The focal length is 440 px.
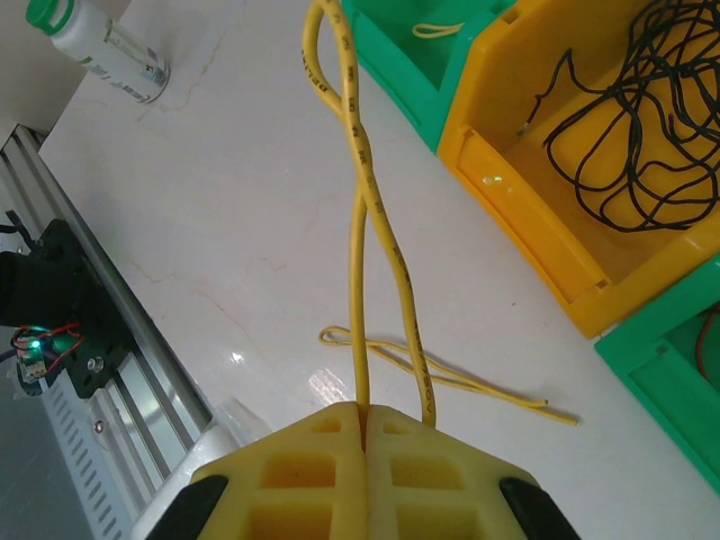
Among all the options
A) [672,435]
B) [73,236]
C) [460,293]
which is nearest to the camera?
[672,435]

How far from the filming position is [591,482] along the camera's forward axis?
0.197 meters

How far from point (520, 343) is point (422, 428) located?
0.162 meters

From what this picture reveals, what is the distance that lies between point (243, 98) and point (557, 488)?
35.4 centimetres

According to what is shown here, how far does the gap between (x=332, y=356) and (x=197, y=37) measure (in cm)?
34.7

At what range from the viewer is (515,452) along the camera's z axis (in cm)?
21.4

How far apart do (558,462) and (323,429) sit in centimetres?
17.1

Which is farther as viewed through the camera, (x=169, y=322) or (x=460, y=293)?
(x=169, y=322)

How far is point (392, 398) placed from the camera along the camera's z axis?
250mm

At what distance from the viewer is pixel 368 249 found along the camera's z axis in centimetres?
28.0

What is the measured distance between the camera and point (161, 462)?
323 mm

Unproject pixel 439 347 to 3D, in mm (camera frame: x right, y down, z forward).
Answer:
(45, 43, 244)

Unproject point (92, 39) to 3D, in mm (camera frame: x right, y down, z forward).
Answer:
(-223, -194, 368)

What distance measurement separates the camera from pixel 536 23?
7.11 inches

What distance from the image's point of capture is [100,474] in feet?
1.142

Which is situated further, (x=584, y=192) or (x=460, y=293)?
(x=460, y=293)

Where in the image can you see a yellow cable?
(358, 169)

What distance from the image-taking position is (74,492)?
35.7 cm
